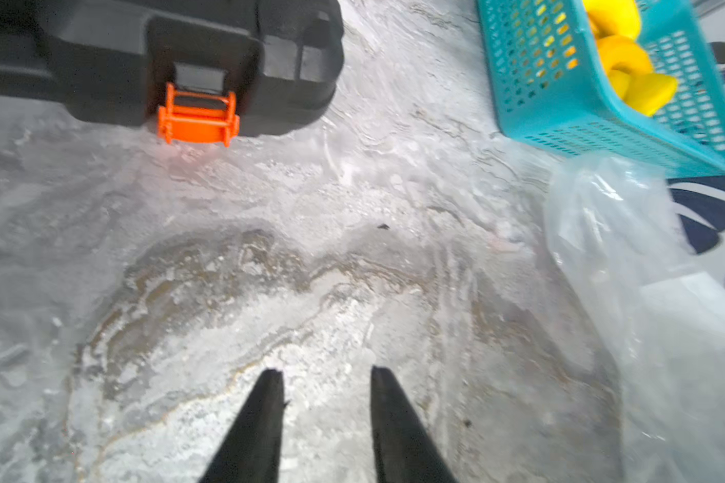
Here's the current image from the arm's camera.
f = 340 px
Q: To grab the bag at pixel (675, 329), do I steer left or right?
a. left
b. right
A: b
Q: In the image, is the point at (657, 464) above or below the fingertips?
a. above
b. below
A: b
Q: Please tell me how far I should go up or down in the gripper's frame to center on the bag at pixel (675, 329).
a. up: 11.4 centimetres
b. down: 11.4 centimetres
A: b
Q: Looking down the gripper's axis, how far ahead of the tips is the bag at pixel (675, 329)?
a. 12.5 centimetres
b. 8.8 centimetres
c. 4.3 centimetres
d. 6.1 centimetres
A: a
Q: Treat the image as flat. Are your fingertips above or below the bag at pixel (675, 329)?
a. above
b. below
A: b
